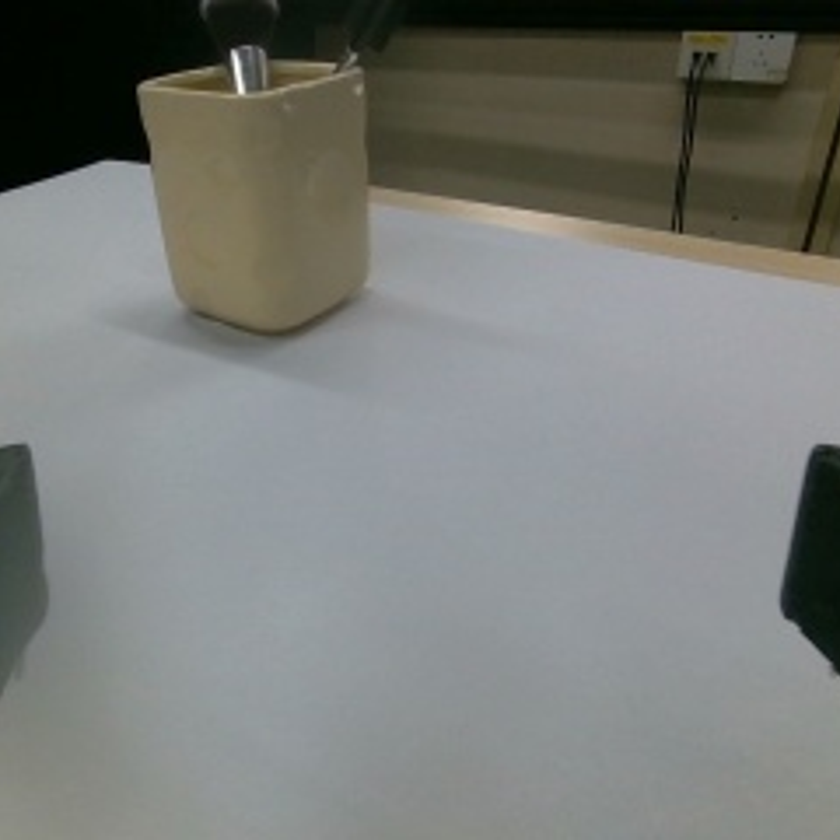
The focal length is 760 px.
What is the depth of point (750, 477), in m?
0.250
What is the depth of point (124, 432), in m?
0.297
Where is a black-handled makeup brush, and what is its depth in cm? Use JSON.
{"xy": [236, 40], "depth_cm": 35.8}
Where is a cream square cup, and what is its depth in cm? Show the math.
Pixel: (257, 155)
Edge pixels: (250, 97), (261, 331)
Size in pixels = sqrt((261 - 250)**2 + (331 - 97)**2) = 234 px
Physical size ~ 10.1 cm
Distance = focal length * physical size / size in pixels = 760 * 10.1 / 234 = 32.8 cm
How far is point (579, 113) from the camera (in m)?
1.437
